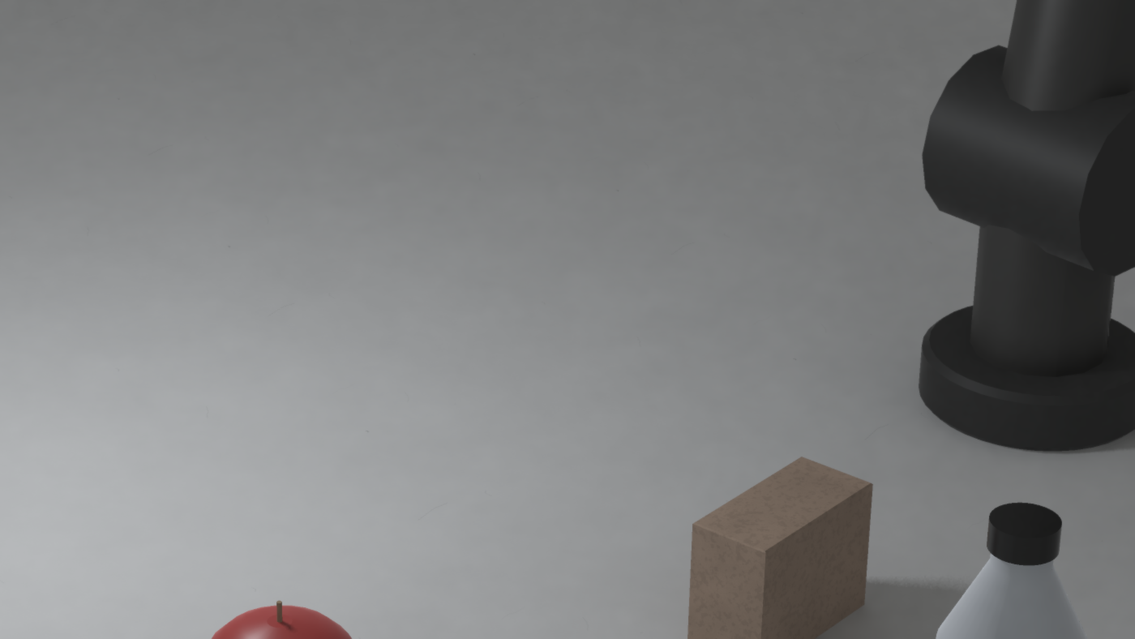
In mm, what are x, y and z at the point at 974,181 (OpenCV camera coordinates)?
(226, -77, 1751)

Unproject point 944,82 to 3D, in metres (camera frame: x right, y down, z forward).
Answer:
(0.274, -0.172, 2.293)

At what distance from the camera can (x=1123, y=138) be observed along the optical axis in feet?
5.60

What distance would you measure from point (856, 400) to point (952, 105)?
0.19 metres

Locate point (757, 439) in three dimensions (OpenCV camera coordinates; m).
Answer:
(0.108, 0.068, 1.784)

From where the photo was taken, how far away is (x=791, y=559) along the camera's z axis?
154.7 cm

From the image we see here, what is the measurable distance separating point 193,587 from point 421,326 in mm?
331

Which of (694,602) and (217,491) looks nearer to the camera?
(694,602)

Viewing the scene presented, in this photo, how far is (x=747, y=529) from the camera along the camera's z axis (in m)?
1.54

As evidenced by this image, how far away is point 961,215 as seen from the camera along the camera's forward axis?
1785 millimetres

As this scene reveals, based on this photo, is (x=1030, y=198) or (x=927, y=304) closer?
(x=1030, y=198)

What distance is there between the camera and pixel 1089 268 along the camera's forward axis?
173.2 centimetres

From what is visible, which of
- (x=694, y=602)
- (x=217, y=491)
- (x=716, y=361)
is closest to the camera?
(x=694, y=602)

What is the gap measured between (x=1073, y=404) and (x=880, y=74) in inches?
23.23

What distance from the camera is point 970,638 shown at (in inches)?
51.50

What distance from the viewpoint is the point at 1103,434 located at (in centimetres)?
177.8

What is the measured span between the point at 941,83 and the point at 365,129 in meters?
0.43

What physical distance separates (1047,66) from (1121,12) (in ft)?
0.16

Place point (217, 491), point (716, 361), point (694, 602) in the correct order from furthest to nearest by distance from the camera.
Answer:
point (716, 361) > point (217, 491) > point (694, 602)

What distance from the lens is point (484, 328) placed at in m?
1.91

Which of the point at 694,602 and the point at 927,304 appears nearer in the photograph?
the point at 694,602

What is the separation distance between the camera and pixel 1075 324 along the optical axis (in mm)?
1774

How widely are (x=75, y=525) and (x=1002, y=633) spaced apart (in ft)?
1.91
